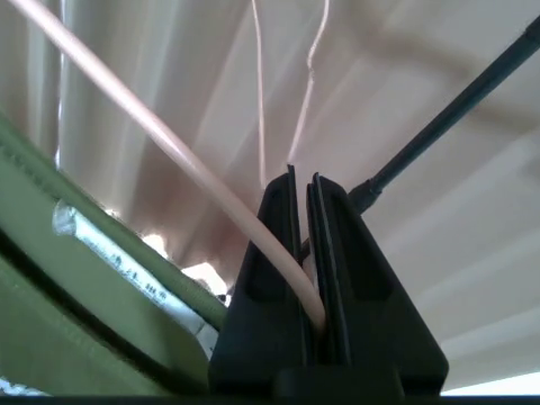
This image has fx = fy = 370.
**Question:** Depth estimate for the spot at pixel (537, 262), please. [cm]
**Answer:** About 70.7 centimetres.

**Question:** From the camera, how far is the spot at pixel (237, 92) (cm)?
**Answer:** About 67.1 centimetres.

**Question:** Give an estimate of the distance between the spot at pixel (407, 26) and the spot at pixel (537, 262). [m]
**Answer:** About 0.542 metres.

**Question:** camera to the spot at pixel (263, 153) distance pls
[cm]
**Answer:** About 75.1 centimetres.

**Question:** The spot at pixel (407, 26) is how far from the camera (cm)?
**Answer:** About 49.5 centimetres.

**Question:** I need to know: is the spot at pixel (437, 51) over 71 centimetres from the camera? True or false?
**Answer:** False.

